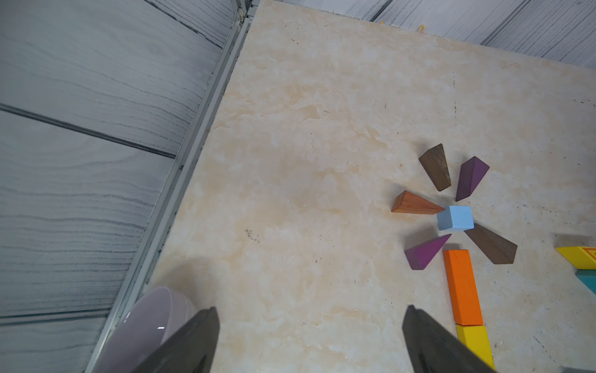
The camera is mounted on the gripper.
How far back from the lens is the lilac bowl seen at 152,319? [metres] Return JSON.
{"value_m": 0.250}
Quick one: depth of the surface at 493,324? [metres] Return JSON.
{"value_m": 0.276}
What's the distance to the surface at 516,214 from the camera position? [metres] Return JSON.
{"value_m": 0.317}
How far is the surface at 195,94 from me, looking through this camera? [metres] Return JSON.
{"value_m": 0.383}
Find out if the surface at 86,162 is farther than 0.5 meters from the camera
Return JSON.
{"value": false}
